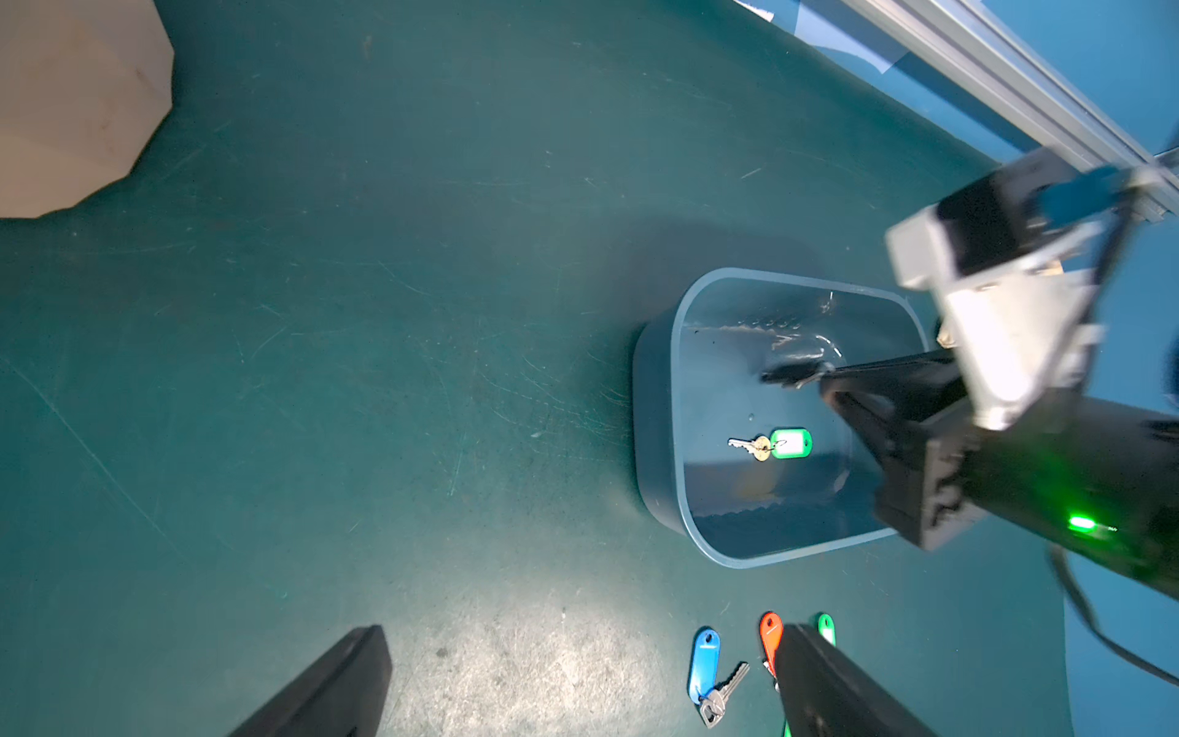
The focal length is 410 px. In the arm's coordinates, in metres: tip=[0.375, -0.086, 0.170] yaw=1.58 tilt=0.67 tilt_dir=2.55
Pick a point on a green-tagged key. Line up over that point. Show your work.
Green-tagged key: at (787, 443)
Going straight down, the gripper lands at: (472, 500)
Offset right in the picture ~ 0.249 m
Offset up in the picture ~ 0.024 m
Picture right, in the arm's axes = (cos(yaw), sin(yaw)) = (cos(1.58), sin(1.58)) = (-0.009, 1.000)
Picture up, in the arm's axes = (-sin(yaw), cos(yaw)) = (-1.000, -0.009)
Move = offset right * picture right + offset up * picture up = 0.249 * (-0.009, 1.000) + 0.024 * (-1.000, -0.009) = (-0.026, 0.249) m
Target = tip + move = (0.375, -0.086) + (-0.026, 0.249) = (0.349, 0.163) m
Distance to move = sqrt((-0.026)**2 + 0.249**2) = 0.250 m
Lined up already (within 0.02 m)? 0.250 >= 0.02, so no
